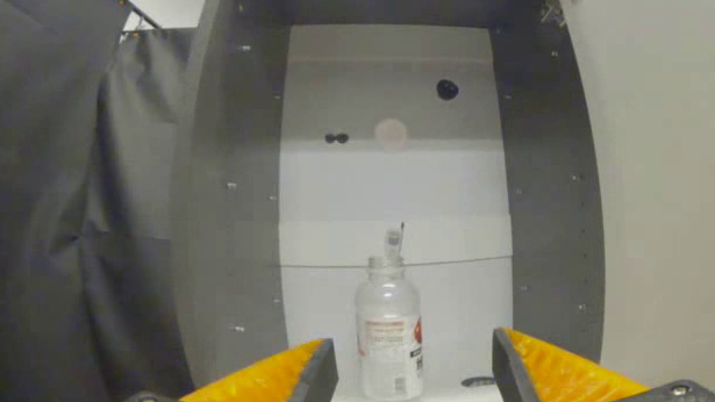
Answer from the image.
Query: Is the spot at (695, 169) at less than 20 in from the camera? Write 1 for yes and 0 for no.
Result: 1
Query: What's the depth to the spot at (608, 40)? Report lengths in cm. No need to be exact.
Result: It's 25 cm away.
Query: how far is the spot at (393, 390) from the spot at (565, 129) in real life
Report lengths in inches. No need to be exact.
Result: Approximately 15 in.
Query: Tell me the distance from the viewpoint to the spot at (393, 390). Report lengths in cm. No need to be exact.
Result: Roughly 35 cm.
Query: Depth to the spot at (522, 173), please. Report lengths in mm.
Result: 513 mm.
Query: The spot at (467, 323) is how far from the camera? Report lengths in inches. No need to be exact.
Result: It's about 22 in away.
